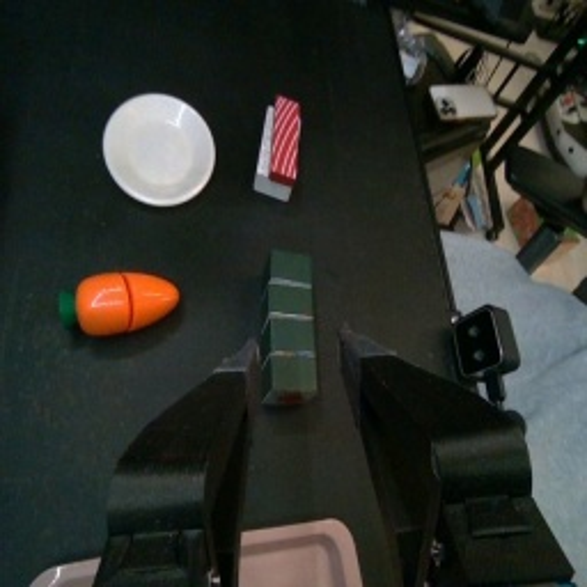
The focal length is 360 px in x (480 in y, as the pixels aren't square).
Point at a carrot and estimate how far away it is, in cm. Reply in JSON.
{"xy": [124, 303], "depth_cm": 27.3}
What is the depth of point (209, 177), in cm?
36.1
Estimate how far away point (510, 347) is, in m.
0.33
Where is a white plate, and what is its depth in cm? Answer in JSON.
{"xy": [163, 147], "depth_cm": 36.4}
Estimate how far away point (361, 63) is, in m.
0.50
